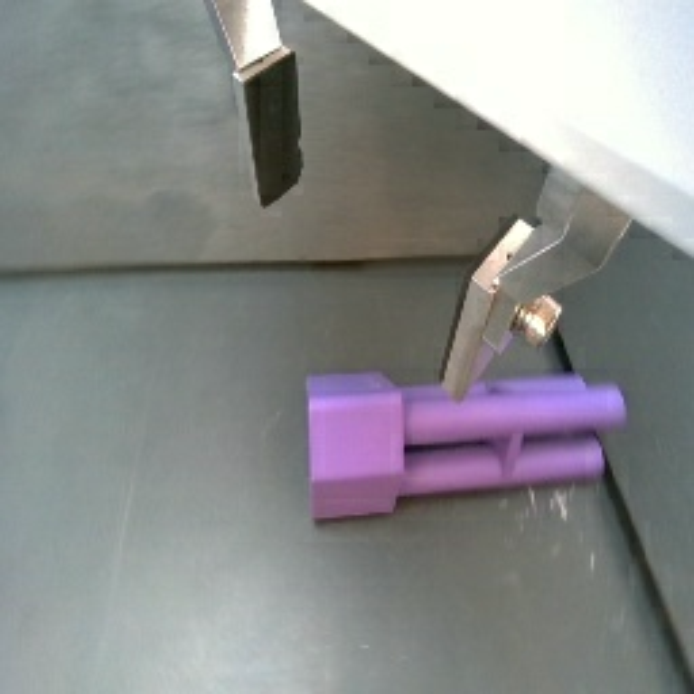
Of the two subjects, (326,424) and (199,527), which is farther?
(199,527)

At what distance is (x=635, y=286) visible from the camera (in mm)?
237

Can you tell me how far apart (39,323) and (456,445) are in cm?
26.4

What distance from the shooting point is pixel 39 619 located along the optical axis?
0.619ft

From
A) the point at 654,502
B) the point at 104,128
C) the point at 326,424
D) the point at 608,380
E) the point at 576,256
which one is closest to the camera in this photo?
the point at 576,256

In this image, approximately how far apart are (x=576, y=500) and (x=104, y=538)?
0.786 ft

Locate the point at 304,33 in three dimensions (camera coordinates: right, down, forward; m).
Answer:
(-0.022, -0.151, 0.270)

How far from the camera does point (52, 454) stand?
228mm

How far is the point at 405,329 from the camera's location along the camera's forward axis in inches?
10.76

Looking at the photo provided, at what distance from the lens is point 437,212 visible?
29.0cm

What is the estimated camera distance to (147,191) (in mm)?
281

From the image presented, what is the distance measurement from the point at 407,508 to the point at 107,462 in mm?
161

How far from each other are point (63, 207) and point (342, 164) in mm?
188

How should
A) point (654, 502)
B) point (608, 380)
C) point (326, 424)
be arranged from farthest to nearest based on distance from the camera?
point (608, 380), point (654, 502), point (326, 424)

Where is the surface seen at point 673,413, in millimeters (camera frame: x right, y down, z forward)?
(164, 24, 205)

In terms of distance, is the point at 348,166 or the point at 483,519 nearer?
the point at 483,519

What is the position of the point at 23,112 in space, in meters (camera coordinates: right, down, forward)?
(-0.205, -0.114, 0.272)

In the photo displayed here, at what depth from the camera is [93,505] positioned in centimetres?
21.4

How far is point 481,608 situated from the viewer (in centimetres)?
19.3

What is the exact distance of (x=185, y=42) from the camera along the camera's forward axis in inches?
10.60

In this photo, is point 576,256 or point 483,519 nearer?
point 576,256

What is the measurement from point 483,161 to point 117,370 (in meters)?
0.26

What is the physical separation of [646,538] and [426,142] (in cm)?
20.9
